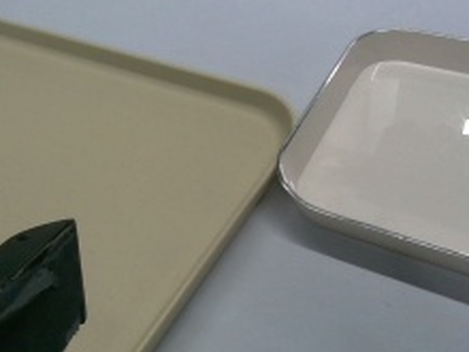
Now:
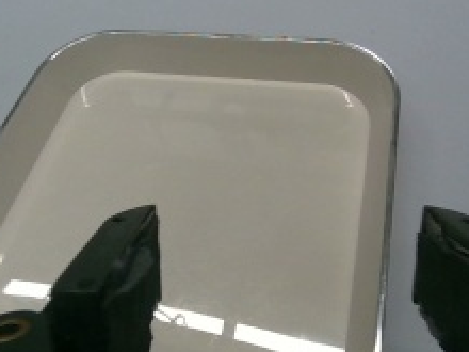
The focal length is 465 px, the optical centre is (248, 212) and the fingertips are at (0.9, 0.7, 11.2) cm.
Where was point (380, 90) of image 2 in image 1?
out of view
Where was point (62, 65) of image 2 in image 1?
[363, 48]
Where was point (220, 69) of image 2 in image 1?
out of view
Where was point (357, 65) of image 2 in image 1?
out of view
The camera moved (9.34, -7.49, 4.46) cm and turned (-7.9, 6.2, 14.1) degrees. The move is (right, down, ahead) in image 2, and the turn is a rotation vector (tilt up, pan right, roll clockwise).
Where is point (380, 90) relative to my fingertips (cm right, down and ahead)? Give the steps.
Match in image 1: out of view, so can't triangulate
Estimated depth ≈ 18.1 cm
Right of the camera = (x - centre x) · depth / focal length = (380 - 248) · 18.1 / 465 = 5.1 cm
Down from the camera = (y - centre y) · depth / focal length = (90 - 212) · 18.1 / 465 = -4.7 cm
Offset = (right, down, depth) - fingertips = (5.1, -4.7, 18.1) - (0.9, 0.7, 11.2) = (4.2, -5.4, 6.9) cm
Would the fingertips close on that exact spot? no
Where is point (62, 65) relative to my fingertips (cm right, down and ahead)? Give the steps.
Match in image 1: (363, 48)
Lens distortion: small
Without the rotation = (363, 48) rotated by (7.9, -6.2, -14.1) degrees = (264, -43)
Parallax in x = 264 - 62 = 202 px
Pixels from centre = 264 - 248 = 16 px
Depth = (focal length · move right - pixels from centre · move ahead) / parallax = (465 · 9.34 - 16 · 4.46) / 202 = (4343.1 - 71.36) / 202 = 4271.74 / 202 = 21.1 cm
Right of the camera = (x - centre x) · depth / focal length = (62 - 248) · 21.1 / 465 = -8.4 cm
Down from the camera = (y - centre y) · depth / focal length = (65 - 212) · 21.1 / 465 = -6.7 cm
Offset = (right, down, depth) - fingertips = (-8.4, -6.7, 21.1) - (0.9, 0.7, 11.2) = (-9.3, -7.4, 9.9) cm
Would the fingertips close on that exact spot? no
